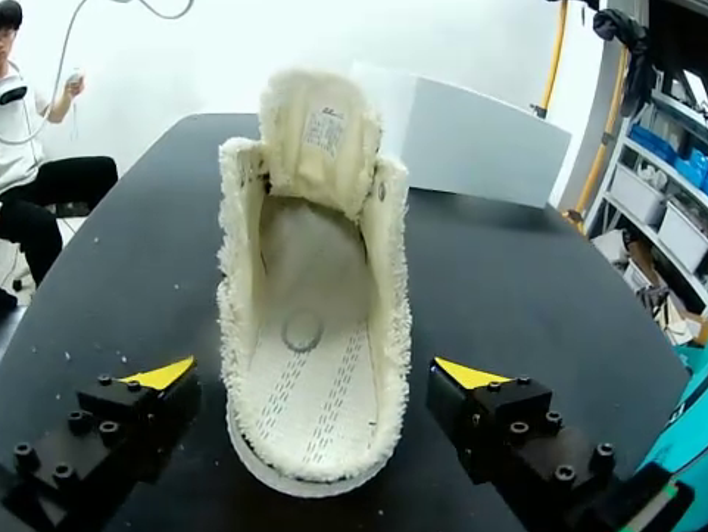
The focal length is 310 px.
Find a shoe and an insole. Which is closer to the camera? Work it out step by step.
Shoe: pixel (312, 302), depth ≈ 18.1 cm
Insole: pixel (309, 392), depth ≈ 13.5 cm
Comparison: 13.5 < 18.1
Closer: insole
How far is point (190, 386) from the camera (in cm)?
10.0
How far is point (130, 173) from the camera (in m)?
0.341
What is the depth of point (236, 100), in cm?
134.0
